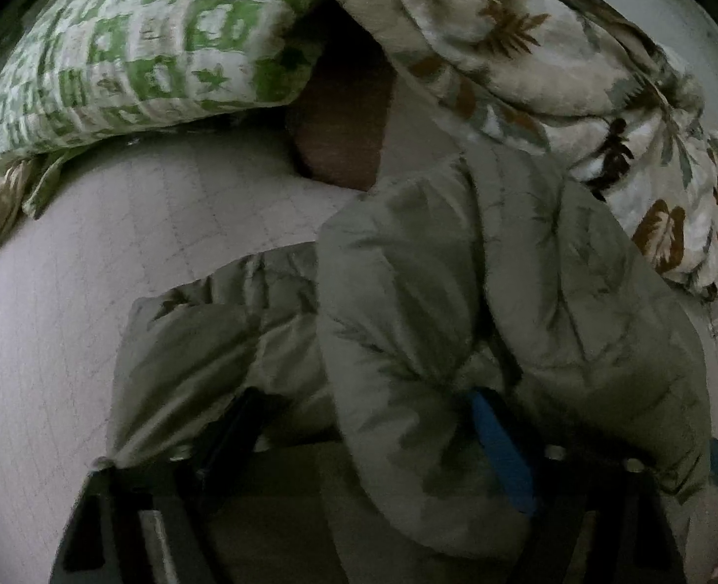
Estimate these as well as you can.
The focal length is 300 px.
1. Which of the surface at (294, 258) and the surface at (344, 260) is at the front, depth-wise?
surface at (344, 260)
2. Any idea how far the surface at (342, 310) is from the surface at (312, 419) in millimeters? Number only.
43
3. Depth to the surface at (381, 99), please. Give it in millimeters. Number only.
219
